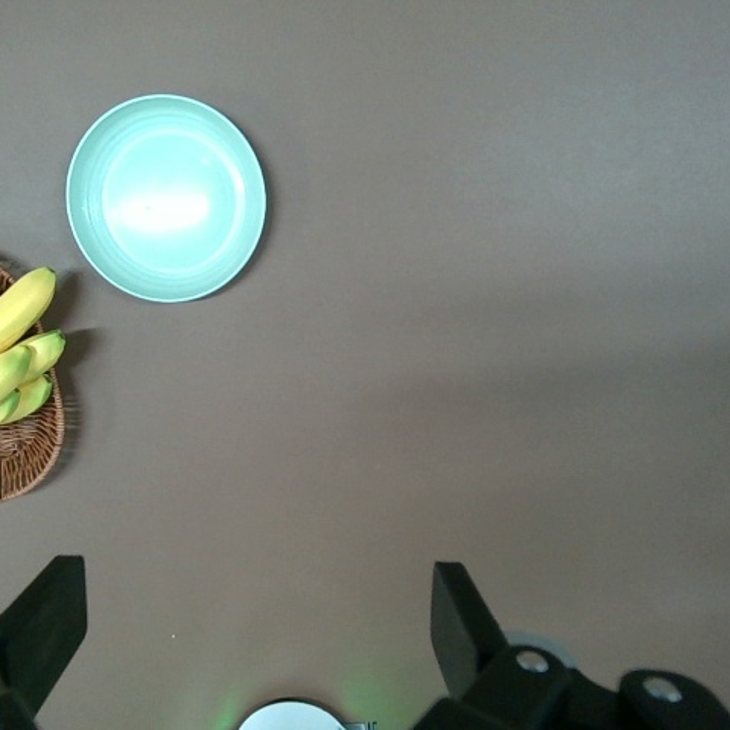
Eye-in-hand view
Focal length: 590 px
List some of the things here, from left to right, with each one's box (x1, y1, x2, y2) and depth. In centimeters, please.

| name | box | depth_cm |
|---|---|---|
| yellow banana | [2, 376, 53, 423] | 59.5 |
| turquoise plate | [67, 94, 266, 303] | 59.8 |

